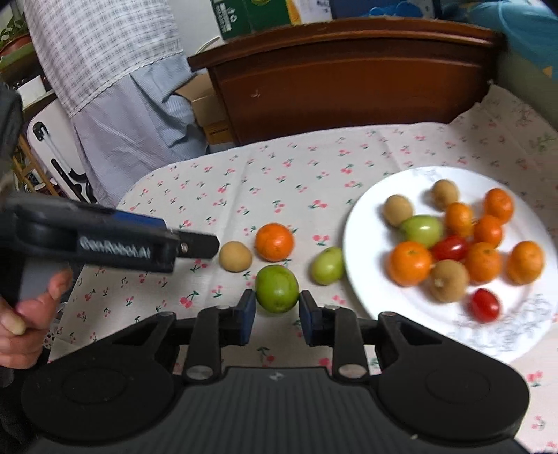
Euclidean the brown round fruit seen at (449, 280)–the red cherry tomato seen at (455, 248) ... 3.6 cm
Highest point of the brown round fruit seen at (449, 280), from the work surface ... 3.1 cm
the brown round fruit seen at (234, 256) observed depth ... 21.4 cm
